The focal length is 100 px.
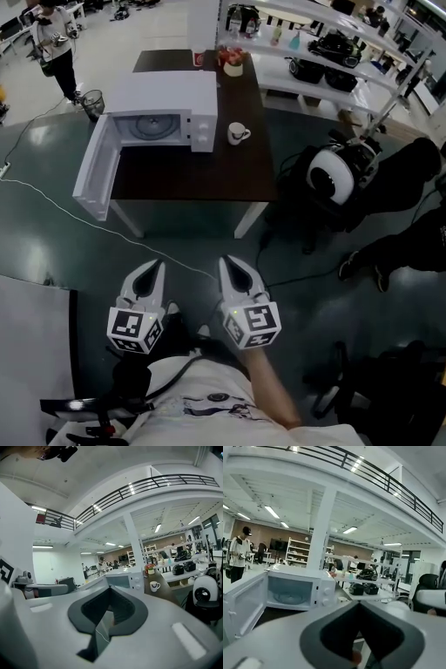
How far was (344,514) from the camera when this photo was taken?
3.16m

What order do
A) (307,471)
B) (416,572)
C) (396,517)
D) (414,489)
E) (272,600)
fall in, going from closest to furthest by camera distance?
(272,600), (307,471), (396,517), (414,489), (416,572)

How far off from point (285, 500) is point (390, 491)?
3151 millimetres

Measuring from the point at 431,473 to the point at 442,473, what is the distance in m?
0.53

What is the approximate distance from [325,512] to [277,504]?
9.238ft

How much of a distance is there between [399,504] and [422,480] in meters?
2.64

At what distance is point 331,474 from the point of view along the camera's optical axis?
1538 millimetres

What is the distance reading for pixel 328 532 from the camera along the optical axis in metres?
1.73

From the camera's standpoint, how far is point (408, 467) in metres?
2.20

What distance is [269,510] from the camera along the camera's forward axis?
291.9 cm

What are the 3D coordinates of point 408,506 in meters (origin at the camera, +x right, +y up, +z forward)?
(1.783, 1.285, 1.950)

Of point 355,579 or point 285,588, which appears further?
point 355,579

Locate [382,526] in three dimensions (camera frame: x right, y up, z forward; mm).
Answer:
(1731, 1154, 3389)

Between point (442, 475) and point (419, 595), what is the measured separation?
5.88 meters

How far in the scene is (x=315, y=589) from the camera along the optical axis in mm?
635

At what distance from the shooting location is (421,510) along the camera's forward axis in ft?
8.06

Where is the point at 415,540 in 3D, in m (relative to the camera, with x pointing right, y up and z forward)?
(3.784, 0.785, 3.875)

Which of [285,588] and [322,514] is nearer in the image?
[285,588]

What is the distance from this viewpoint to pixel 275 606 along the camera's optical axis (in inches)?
22.73

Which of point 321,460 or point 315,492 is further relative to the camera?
point 315,492

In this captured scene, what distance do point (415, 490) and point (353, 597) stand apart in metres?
4.17

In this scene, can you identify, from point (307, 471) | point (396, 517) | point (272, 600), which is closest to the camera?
point (272, 600)

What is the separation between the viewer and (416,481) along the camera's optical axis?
2.54 metres
